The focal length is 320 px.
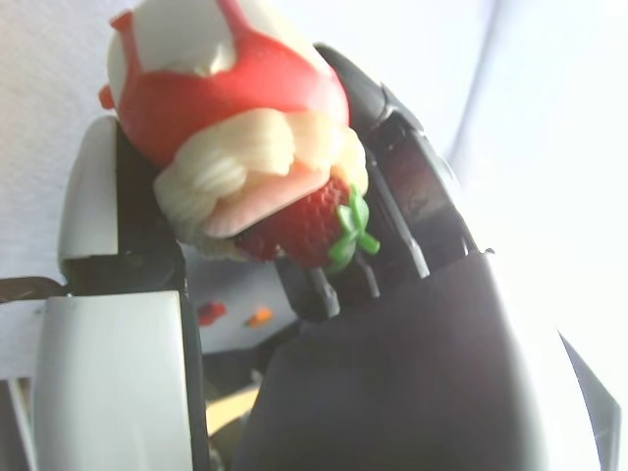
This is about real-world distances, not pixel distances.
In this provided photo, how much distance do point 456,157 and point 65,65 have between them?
44.8cm

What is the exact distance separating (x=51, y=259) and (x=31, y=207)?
6.1 cm

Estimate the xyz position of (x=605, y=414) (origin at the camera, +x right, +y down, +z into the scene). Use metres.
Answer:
(0.413, 0.251, 0.483)

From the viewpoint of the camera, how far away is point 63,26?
0.414ft

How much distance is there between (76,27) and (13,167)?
0.084 meters

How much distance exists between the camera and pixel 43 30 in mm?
124

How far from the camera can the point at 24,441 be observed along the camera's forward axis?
1.647ft

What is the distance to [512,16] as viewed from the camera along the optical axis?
0.888ft

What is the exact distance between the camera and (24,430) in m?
0.514

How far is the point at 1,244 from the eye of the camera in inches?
7.82

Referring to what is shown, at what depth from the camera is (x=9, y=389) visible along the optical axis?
1.736ft

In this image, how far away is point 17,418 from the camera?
1.685 feet

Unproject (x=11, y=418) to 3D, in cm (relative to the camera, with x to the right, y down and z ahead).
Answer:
(-52.7, 27.3, 50.5)

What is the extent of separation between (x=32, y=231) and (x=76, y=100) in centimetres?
10.4

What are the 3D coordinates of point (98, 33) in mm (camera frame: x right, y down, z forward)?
(-102, -93, 135)

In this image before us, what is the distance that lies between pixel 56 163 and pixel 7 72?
0.055 m

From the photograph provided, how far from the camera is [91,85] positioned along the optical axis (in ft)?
0.496
